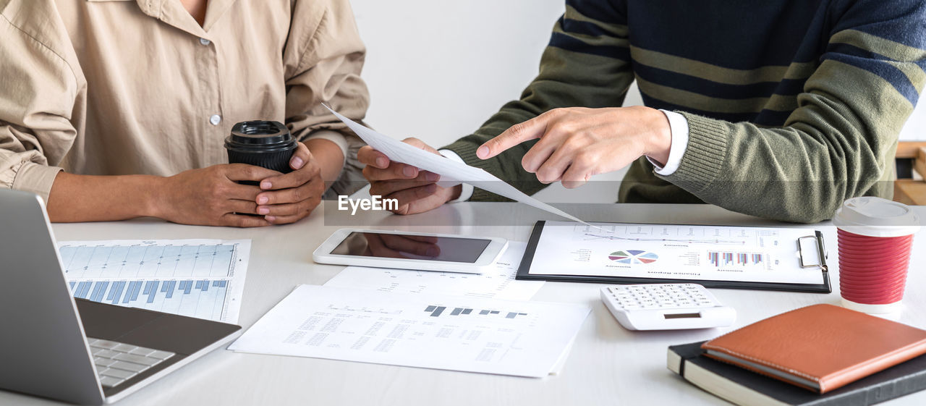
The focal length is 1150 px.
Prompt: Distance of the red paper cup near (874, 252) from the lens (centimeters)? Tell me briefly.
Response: Estimated at 99.8 cm.

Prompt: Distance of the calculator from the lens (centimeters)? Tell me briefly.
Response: Estimated at 99.3 cm.

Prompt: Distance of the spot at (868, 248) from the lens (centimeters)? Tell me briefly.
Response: Estimated at 100.0 cm.

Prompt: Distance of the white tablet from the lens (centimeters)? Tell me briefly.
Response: Estimated at 120.3 cm.

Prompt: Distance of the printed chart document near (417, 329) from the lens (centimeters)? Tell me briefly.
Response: Estimated at 100.4 cm.

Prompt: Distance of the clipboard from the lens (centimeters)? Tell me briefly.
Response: Estimated at 117.7 cm.

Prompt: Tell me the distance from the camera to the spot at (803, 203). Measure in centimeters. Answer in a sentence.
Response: That's 125.5 cm.

